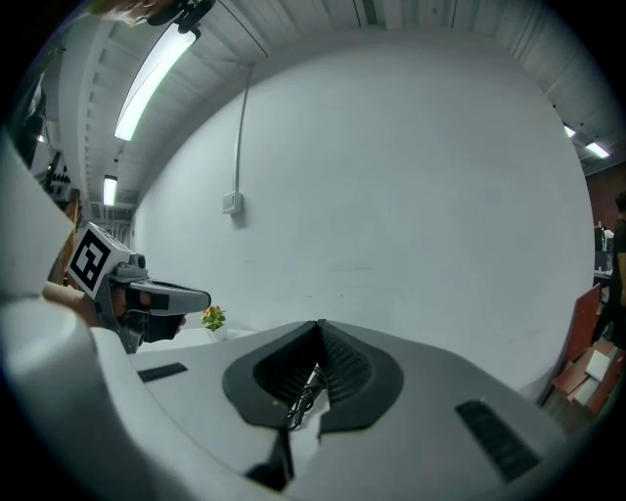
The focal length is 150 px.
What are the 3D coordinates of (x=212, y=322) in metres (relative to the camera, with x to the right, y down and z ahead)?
(-0.394, 0.283, 0.468)

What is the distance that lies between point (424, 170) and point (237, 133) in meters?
0.871

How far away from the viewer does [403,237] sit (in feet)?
1.268

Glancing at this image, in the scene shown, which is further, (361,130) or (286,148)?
(286,148)

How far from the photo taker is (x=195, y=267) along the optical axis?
75.2 cm

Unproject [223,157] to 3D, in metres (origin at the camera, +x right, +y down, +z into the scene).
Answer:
(-0.495, -0.497, 0.648)

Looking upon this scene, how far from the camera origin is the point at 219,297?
0.669 metres

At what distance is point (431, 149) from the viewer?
0.338m

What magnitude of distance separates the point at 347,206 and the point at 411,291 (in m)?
0.317

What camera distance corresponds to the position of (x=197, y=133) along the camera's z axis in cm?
79.5

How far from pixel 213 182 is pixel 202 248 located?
1.202 ft

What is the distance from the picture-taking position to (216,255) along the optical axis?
664mm

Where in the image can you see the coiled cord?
[303,395]

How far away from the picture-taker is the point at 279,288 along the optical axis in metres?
0.533

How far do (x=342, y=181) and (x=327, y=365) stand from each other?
469mm

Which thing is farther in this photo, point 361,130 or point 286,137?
point 286,137

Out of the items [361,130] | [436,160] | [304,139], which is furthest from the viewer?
[304,139]

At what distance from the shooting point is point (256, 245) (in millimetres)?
565
